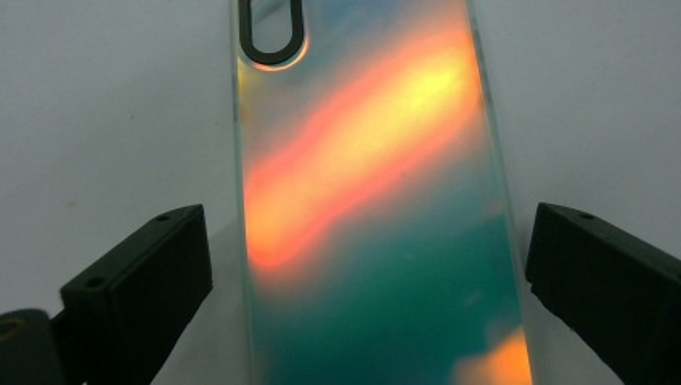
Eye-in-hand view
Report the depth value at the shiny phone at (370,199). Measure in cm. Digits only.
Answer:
9.3
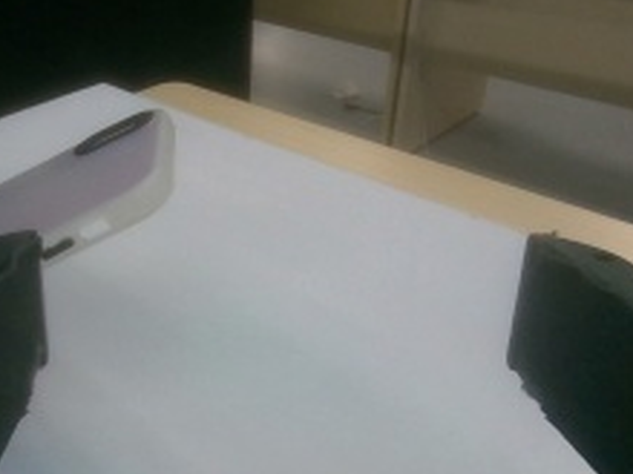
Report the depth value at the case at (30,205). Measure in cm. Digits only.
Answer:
19.3
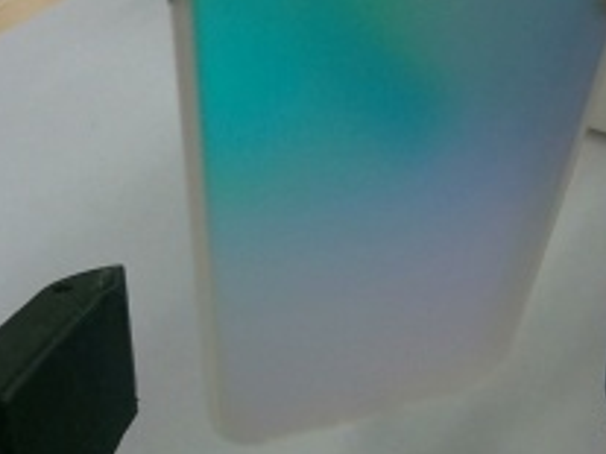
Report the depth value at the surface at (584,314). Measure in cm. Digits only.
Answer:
21.1
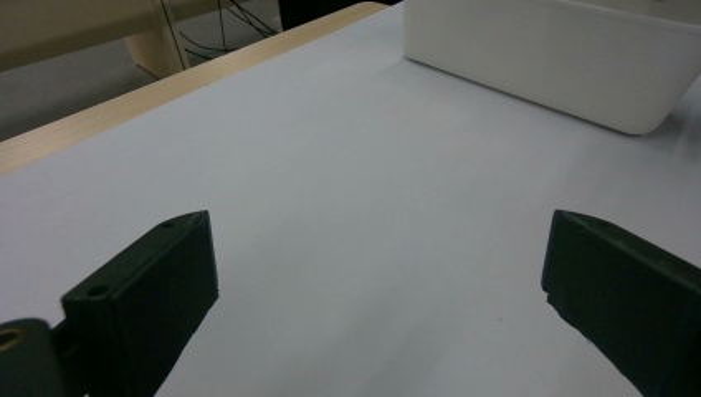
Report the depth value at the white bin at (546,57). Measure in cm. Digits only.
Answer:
31.7
